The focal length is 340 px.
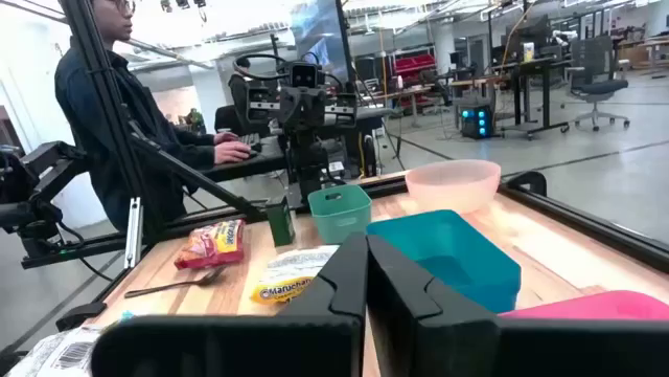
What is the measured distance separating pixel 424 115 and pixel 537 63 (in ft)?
5.685

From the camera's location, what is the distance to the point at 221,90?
15.184 feet

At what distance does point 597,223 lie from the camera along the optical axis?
0.465 metres

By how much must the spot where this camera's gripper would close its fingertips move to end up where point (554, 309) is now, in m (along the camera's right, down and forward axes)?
(0.160, 0.074, 0.154)

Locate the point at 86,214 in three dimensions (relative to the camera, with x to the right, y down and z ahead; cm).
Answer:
(-261.0, 24.5, 353.1)

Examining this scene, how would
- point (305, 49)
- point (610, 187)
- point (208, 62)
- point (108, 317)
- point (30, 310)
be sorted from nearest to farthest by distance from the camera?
1. point (108, 317)
2. point (305, 49)
3. point (30, 310)
4. point (610, 187)
5. point (208, 62)

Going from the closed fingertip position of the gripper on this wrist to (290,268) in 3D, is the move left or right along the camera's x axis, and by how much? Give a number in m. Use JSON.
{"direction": "left", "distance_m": 0.070}

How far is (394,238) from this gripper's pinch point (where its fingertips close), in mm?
383

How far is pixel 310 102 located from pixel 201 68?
4.637 metres

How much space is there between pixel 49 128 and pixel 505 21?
555.6 centimetres

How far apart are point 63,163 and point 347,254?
88.5 cm

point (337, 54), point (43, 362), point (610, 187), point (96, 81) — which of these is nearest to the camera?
point (43, 362)

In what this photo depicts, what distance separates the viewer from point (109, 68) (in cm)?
65.8

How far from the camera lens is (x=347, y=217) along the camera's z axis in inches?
22.14

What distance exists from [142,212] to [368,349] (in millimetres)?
584

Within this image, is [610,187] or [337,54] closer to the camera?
[337,54]

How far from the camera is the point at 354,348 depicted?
0.037m

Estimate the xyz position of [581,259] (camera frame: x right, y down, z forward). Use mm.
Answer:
(308, 86, 424)

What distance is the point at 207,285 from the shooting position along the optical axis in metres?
0.526

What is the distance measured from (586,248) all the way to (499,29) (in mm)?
5174

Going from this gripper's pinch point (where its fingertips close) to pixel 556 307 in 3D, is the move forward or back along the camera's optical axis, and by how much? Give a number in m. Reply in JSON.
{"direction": "forward", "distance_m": 0.155}

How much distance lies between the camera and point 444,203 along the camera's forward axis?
1.995 feet

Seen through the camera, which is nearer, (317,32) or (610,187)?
(317,32)

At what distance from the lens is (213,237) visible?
60.3cm

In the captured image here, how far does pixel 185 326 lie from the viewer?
35 mm

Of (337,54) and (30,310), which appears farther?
(30,310)

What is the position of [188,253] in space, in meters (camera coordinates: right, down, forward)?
(-0.247, 0.106, 0.569)
